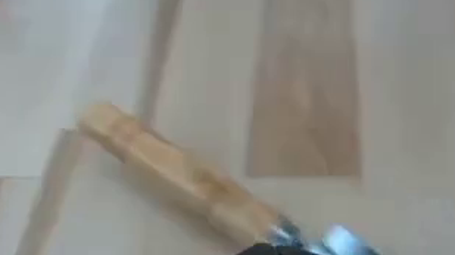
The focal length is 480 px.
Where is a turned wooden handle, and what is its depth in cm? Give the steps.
Position in the image: (208, 193)
Edge pixels: (168, 190), (191, 156)
Apparent span = √((191 − 168)² + (190 − 156)²) = 41 px
Physical span ≈ 1.5 cm
Distance from the camera = focal length × physical span / apparent span = 480 × 1.5 / 41 = 17.6 cm
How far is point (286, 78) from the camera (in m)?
0.216
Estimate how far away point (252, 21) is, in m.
0.241
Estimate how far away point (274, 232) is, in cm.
16.1
